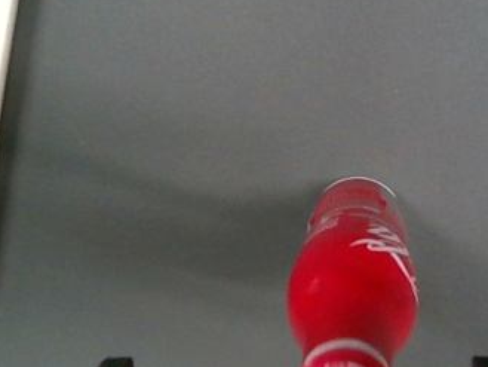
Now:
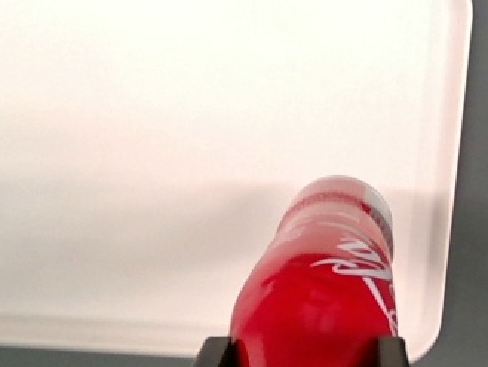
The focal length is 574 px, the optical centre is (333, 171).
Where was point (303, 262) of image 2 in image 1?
moved
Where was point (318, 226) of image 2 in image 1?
moved
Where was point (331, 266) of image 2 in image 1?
moved
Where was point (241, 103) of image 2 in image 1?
out of view
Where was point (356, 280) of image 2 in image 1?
moved
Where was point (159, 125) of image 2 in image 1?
out of view
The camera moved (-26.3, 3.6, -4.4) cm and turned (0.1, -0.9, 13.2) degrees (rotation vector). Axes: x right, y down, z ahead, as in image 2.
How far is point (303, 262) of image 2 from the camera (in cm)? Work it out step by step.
Same point in image 1: it moved, so can't triangulate
Depth by eye: about 16.7 cm
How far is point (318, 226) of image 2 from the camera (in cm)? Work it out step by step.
Same point in image 1: it moved, so can't triangulate
Depth by eye: about 20.0 cm
